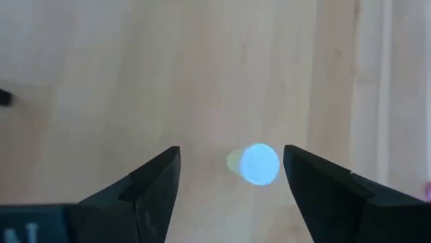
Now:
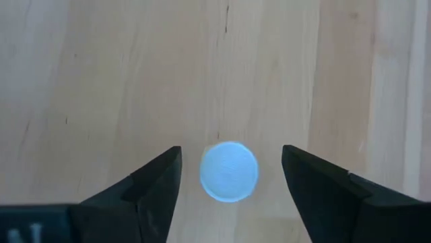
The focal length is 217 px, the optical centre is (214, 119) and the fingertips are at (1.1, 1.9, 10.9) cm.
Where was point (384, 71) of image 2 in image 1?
[361, 93]
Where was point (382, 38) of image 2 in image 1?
[359, 68]
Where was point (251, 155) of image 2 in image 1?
[275, 154]
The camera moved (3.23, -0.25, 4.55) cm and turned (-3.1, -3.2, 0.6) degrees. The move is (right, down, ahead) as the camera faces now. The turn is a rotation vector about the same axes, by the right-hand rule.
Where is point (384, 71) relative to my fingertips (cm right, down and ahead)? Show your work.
In image 1: (361, 93)
Lens distortion: small
Without the rotation = (361, 93) rotated by (3.1, 3.2, -0.6) degrees = (380, 78)
Parallax in y = 78 - 71 = 7 px, too small to triangulate
Estimated depth: about 17.2 cm
Right of the camera: about 13.7 cm
Down from the camera: about -3.9 cm
Offset = (right, down, depth) - fingertips = (13.7, -3.9, 17.2) - (1.1, 1.9, 10.9) = (12.6, -5.8, 6.3) cm
Between the fingers? no
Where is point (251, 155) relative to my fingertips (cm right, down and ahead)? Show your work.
In image 1: (275, 154)
Lens distortion: small
Without the rotation = (275, 154) rotated by (3.1, 3.2, -0.6) degrees = (288, 142)
Parallax in x = 288 - 251 = 37 px
Pixels from centre = 288 - 214 = 74 px
Depth = (focal length * move right - pixels from centre * move ahead) / parallax = (217 * 3.23 - 74 * 4.55) / 37 = (700.91 - 336.7) / 37 = 364.21 / 37 = 9.8 cm
Right of the camera = (x - centre x) * depth / focal length = (251 - 214) * 9.8 / 217 = 1.7 cm
Down from the camera = (y - centre y) * depth / focal length = (155 - 119) * 9.8 / 217 = 1.6 cm
Offset = (right, down, depth) - fingertips = (1.7, 1.6, 9.8) - (1.1, 1.9, 10.9) = (0.6, -0.3, -1.1) cm
Between the fingers? yes
